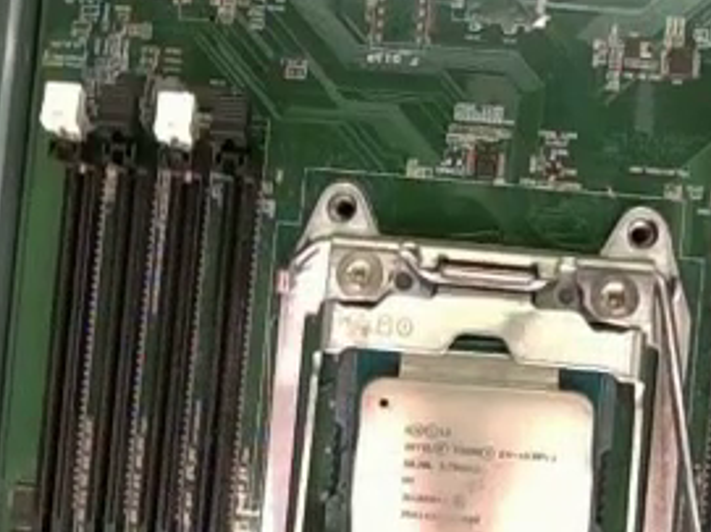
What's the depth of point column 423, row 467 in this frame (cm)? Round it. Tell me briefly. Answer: Estimated at 19 centimetres.
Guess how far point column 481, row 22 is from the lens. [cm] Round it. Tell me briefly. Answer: Depth: 20 centimetres.
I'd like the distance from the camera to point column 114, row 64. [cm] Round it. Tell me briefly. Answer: Approximately 20 centimetres.
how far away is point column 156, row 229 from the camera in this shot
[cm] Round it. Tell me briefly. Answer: Depth: 20 centimetres.
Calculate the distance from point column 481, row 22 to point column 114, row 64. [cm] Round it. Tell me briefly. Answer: Around 7 centimetres, point to point.
